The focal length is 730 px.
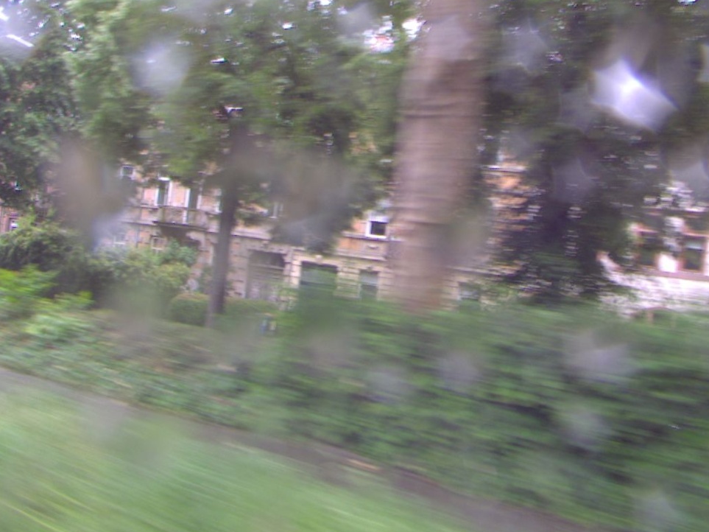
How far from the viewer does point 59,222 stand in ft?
94.1

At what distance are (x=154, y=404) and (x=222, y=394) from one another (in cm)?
70

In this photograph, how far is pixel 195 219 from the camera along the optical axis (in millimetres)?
38254

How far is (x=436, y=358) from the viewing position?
6.14 meters

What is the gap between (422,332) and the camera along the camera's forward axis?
6492 mm

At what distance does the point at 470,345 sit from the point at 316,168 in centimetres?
1584

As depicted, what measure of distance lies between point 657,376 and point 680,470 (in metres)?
0.71

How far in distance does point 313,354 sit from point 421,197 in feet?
5.90

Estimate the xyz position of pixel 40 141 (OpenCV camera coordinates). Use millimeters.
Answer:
(-10249, -3872, 24823)

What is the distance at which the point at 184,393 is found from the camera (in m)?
7.70

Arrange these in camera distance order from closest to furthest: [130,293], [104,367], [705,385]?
[705,385]
[104,367]
[130,293]

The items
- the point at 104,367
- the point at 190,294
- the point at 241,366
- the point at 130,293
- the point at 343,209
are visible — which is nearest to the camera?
the point at 241,366

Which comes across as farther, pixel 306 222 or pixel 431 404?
pixel 306 222

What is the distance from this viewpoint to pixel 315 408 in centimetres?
673

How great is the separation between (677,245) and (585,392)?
41.6 ft

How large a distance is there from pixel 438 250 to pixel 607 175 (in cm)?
1104

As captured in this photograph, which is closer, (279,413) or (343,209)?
(279,413)

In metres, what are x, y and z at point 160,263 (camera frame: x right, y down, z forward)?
(-9.07, -0.08, 34.87)

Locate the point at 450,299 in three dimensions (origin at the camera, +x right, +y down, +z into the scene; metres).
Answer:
(0.91, 0.31, 6.75)

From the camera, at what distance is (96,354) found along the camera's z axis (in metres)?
9.03

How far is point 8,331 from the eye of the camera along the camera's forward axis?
10.4 m

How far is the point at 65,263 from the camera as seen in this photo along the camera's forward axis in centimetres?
3371

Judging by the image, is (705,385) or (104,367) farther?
(104,367)
